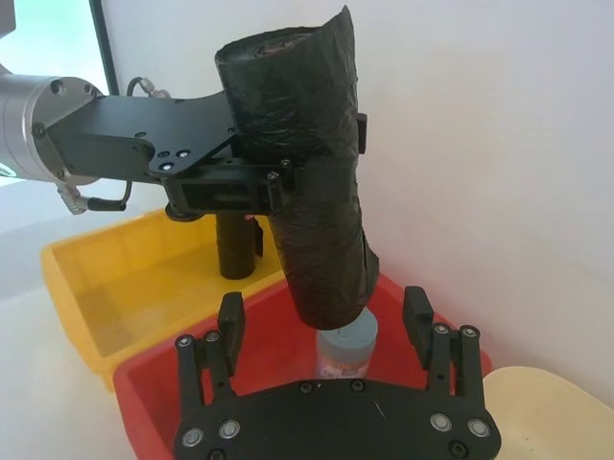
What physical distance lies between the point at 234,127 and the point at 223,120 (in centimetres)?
1.1

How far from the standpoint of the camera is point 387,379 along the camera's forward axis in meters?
0.355

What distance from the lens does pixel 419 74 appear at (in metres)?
0.303

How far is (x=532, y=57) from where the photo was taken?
0.777 feet

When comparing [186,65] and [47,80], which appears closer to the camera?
[47,80]

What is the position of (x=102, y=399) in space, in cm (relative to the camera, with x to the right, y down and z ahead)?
(-18.1, 14.8, 32.7)

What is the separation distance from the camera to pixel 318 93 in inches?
5.10

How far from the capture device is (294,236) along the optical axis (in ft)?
0.580

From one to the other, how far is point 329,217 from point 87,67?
845 mm

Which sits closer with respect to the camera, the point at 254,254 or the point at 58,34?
the point at 254,254

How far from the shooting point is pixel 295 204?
0.160 meters

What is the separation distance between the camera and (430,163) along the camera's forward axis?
1.062ft

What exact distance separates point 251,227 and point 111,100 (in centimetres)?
23.3

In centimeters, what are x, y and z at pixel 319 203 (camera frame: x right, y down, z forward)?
(0.5, -1.1, 16.0)

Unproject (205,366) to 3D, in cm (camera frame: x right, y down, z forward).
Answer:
(-3.8, 5.0, 13.8)

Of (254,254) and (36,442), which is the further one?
(254,254)

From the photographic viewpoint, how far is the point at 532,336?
0.989 ft

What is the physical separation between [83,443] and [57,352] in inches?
4.00

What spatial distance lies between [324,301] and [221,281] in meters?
0.270

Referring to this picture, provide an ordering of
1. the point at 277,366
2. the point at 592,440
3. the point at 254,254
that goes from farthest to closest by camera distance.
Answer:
the point at 254,254, the point at 277,366, the point at 592,440

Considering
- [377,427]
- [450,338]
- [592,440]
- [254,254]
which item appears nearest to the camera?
[377,427]

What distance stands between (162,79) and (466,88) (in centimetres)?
55.0

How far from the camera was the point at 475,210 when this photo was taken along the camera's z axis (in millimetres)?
305
